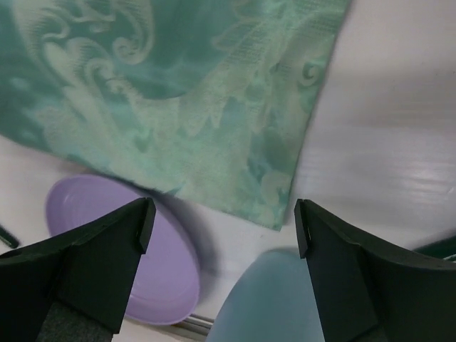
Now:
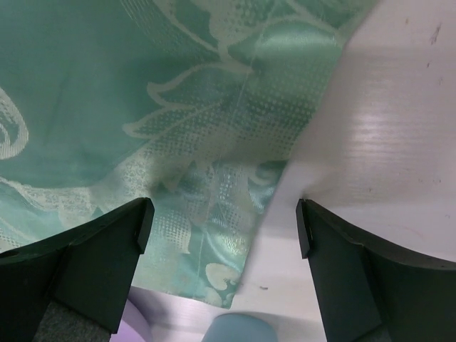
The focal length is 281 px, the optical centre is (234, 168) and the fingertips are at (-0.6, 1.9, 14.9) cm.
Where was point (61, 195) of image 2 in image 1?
[159, 109]
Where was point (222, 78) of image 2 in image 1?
out of view
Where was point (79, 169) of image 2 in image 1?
[177, 80]
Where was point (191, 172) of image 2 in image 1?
[254, 80]
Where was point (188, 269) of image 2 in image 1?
[246, 184]
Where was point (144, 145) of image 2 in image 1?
[223, 58]
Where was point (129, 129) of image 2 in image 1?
[215, 42]
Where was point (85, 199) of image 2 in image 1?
[175, 113]
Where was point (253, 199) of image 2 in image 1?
[301, 102]
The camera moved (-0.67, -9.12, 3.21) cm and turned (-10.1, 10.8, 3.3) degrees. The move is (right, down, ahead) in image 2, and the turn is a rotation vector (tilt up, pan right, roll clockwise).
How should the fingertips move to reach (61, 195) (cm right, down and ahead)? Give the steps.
In image 1: (159, 109)
Lens distortion: small
With the camera's turn undone = (159, 109) rotated by (10.1, -10.8, -3.3) degrees = (87, 55)
Disparity in y = 55 − 195 = -140 px
Pixels from centre = 55 − 168 = -113 px
Depth = (focal length × move down − pixels from centre × move ahead) / disparity = (281 × (-9.12) − (-113) × 3.21) / (-140) = (-2562.72 − (-362.73)) / (-140) = -2199.99 / (-140) = 15.7 cm
Right of the camera = (x − centre x) × depth / focal length = (61 − 234) × 15.7 / 281 = -9.7 cm
Down from the camera = (y − centre y) × depth / focal length = (195 − 168) × 15.7 / 281 = 1.5 cm
From the fingertips = (right, down, depth) − fingertips = (-9.7, 1.5, 15.7) − (-0.6, 1.9, 14.9) = (-9.1, -0.4, 0.8) cm
Between the fingers? no
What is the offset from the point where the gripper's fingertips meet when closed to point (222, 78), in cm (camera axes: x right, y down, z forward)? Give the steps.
In image 1: out of view, so can't triangulate
Depth by eye ≈ 11.2 cm
Right of the camera = (x − centre x) × depth / focal length = (222 − 234) × 11.2 / 281 = -0.5 cm
Down from the camera = (y − centre y) × depth / focal length = (78 − 168) × 11.2 / 281 = -3.6 cm
From the fingertips = (right, down, depth) − fingertips = (-0.5, -3.6, 11.2) − (-0.6, 1.9, 14.9) = (0.1, -5.5, -3.7) cm
Between the fingers? no
